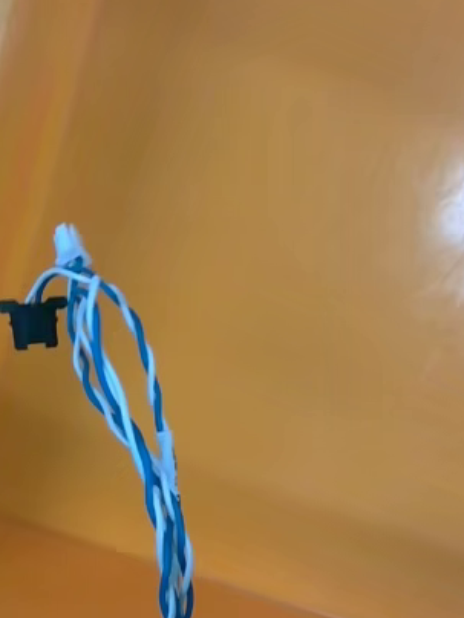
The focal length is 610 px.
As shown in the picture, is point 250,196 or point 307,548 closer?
point 250,196

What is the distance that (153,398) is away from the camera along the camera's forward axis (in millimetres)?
228

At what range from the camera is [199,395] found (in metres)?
0.232

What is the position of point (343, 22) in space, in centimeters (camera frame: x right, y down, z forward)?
(3.6, -9.3, 21.2)

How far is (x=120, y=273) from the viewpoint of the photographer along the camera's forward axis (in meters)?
0.222

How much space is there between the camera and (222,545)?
24.5 cm

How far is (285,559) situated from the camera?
0.248m

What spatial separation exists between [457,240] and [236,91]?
9.4 cm

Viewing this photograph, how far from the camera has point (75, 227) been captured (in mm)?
218

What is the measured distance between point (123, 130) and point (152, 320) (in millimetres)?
67

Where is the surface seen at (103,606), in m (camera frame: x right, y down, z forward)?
(-0.048, 0.112, 0.214)

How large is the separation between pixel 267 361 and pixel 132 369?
5.1 centimetres

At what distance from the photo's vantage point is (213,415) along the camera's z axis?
0.768 feet

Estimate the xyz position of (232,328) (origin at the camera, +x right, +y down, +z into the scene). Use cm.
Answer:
(0.0, 0.7, 22.8)

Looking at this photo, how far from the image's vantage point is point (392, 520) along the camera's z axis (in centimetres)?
24.7

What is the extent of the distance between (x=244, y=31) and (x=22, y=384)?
0.148m

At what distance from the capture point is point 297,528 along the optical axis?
9.66 inches

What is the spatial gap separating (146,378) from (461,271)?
12.2 cm

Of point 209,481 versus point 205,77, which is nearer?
point 205,77

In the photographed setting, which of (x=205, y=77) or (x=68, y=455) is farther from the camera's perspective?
(x=68, y=455)

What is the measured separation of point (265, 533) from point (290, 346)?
0.081 m
